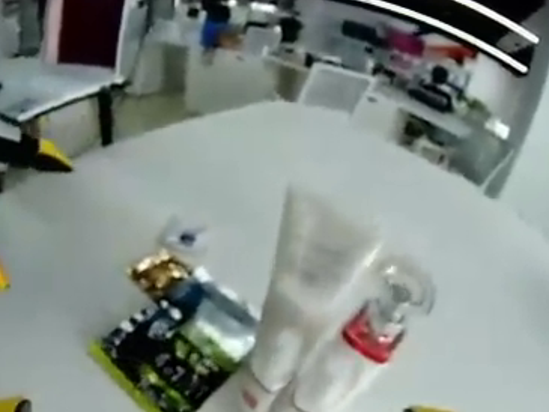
**Can you tell how far the tall white tube at column 303, row 280 is from the camera?**
About 18.9 cm.

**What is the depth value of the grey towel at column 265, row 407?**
I'd need a view that shows the grey towel, and this one doesn't.

**Does this frame include the round white table? (yes/no)**
Yes.

**Check if pixel column 288, row 53 is closer to camera than the red collar. (yes/no)**
No.

